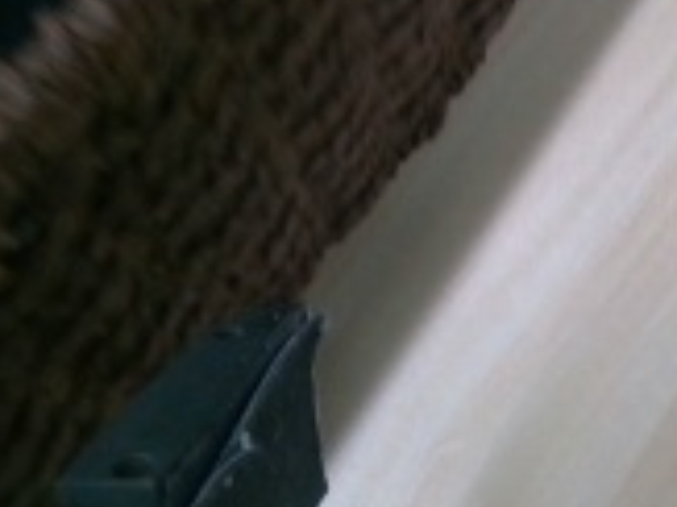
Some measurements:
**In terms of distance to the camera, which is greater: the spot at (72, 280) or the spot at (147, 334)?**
spot at (147, 334)

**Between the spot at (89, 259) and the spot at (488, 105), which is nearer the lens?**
spot at (89, 259)

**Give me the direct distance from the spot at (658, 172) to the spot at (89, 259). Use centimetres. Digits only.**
14

